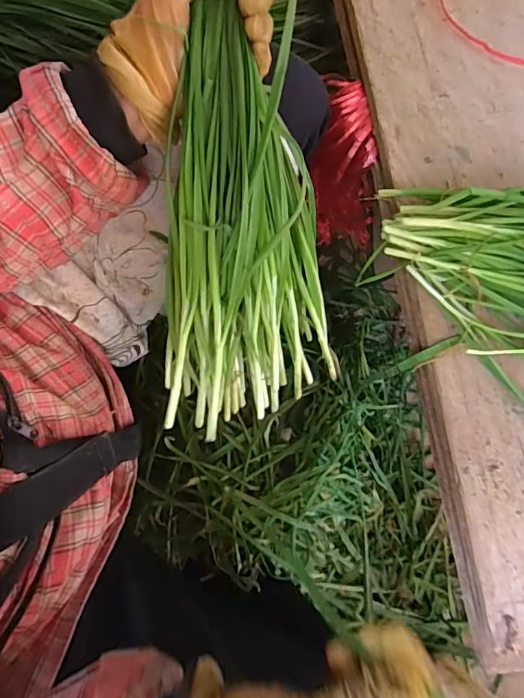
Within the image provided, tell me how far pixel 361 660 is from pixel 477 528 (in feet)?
0.583

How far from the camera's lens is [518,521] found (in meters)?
0.379

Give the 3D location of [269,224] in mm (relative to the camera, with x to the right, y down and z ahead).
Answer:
(2, -82, 279)

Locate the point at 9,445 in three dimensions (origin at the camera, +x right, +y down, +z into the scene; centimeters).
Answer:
(-17.3, 6.1, 30.0)

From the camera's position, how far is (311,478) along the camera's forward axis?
50.6 centimetres

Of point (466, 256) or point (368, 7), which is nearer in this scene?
point (466, 256)

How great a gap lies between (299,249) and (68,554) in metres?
0.275

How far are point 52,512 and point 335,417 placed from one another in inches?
13.92

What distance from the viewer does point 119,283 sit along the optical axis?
0.361 metres

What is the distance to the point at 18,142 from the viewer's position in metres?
0.246

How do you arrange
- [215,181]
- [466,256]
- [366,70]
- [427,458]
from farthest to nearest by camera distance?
[427,458] > [366,70] > [466,256] > [215,181]

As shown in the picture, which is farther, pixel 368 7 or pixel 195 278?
pixel 368 7

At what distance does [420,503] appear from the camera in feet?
2.468

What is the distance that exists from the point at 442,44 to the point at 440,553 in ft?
2.234

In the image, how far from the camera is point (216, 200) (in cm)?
26.6

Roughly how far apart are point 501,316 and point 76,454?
342 mm

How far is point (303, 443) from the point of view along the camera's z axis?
51.4 centimetres

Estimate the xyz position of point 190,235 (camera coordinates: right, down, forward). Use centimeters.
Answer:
(-4.6, -7.3, 26.6)

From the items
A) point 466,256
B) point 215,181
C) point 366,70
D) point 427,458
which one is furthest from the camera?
point 427,458

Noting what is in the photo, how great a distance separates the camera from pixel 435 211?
352 millimetres

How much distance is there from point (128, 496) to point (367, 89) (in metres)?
0.422

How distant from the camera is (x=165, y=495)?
47.4cm
